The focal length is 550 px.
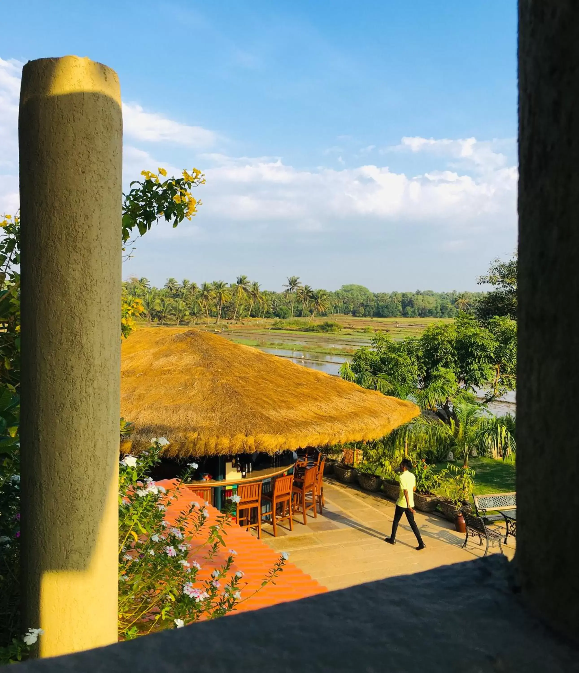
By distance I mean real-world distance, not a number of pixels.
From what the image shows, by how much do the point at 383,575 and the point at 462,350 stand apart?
9.06 meters

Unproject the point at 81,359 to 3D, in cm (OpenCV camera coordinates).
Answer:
(-63, 7, 167)

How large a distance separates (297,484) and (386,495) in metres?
2.33

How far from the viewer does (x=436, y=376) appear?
1315 centimetres

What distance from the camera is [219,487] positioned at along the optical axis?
298 inches

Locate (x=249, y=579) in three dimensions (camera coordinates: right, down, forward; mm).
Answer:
(-248, 1502, 3422)

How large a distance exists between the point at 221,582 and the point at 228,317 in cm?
7671

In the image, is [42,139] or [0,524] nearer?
[42,139]

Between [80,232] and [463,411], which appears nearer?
[80,232]

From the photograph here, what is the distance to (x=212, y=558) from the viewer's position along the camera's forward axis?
3.59 meters

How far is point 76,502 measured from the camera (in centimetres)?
167

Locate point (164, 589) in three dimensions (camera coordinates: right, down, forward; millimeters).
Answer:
(-589, 1192, 2607)

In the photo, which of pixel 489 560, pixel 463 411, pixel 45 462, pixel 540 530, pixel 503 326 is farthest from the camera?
pixel 503 326

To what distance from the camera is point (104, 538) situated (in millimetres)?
1760

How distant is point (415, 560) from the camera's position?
23.2ft

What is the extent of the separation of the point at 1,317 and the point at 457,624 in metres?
3.28

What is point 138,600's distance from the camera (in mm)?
2738

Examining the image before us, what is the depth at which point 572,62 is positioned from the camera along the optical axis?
304 mm

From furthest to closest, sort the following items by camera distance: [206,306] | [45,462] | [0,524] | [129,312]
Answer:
[206,306] → [129,312] → [0,524] → [45,462]

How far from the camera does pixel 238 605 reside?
2.87 meters

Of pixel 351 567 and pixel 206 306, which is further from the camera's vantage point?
pixel 206 306

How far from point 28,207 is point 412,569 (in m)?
5.88

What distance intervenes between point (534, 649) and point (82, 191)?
1.67 meters
